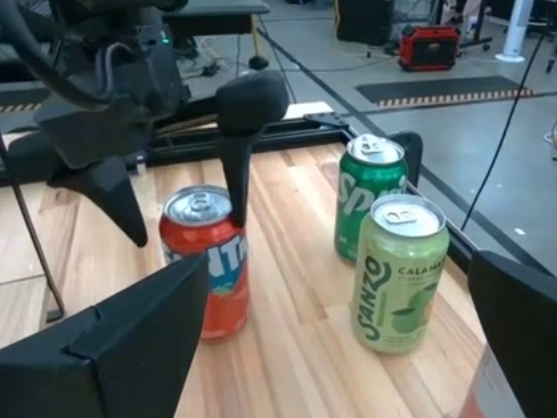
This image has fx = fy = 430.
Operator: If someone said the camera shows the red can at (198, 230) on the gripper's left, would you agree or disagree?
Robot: Agree
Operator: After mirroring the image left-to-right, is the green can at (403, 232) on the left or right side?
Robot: Left
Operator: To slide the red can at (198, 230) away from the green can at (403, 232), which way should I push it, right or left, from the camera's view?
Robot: Left
